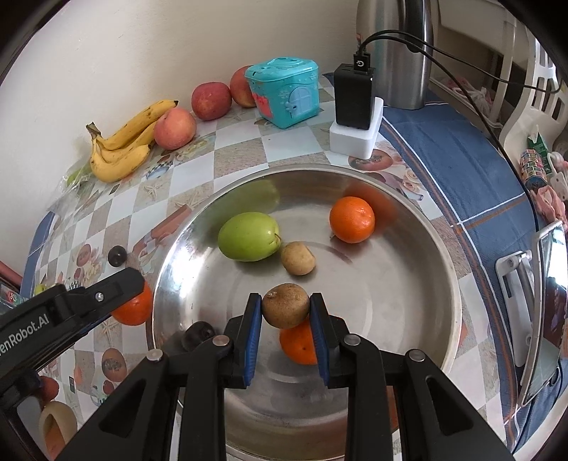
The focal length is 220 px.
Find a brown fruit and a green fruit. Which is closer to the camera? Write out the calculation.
Brown fruit: pixel (284, 303), depth ≈ 10.7 cm
Green fruit: pixel (249, 235), depth ≈ 15.9 cm
Comparison: 10.7 < 15.9
Closer to the camera: brown fruit
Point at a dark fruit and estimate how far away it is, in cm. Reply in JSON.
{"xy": [200, 332], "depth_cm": 14.4}
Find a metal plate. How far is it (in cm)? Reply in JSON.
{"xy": [393, 285], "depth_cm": 15.1}
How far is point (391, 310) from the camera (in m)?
0.144
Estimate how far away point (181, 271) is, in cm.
17.5
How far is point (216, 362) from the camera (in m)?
0.063
